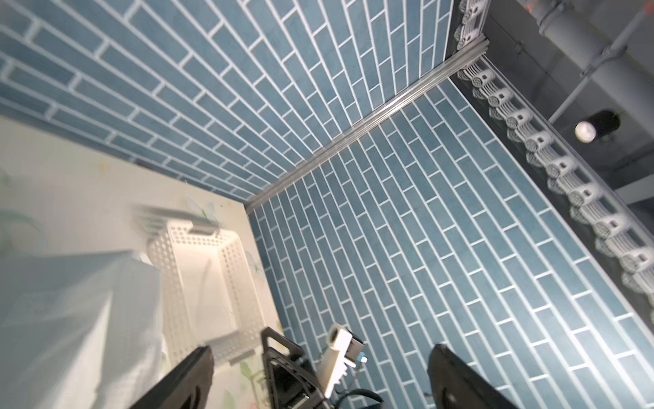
Query: How far is point (x=352, y=225) beyond the white perforated basket @ (x=158, y=244) as seen from the camera in cm? Round it. Return JSON.
Result: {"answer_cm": 33}
Query: What's the distance from my viewpoint to point (x=532, y=342) in cm? Round it. Return JSON.
Result: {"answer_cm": 58}
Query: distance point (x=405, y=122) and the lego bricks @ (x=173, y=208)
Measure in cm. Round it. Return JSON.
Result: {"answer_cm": null}
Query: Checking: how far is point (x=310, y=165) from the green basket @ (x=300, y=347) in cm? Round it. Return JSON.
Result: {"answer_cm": null}
Query: Report the depth value at point (x=324, y=147). Measure in cm. Round it. Return JSON.
Result: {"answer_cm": 88}
